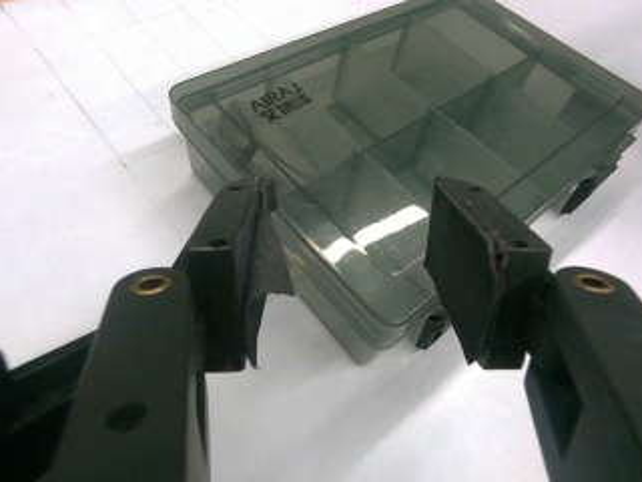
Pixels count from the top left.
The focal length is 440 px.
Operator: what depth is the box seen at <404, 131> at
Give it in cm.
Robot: Roughly 20cm.
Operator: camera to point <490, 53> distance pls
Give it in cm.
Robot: It's 24cm away.
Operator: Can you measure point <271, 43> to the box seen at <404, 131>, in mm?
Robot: About 135mm.
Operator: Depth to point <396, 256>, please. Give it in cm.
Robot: 15cm.
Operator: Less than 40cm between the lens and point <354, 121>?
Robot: yes
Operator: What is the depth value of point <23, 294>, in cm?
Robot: 17cm.
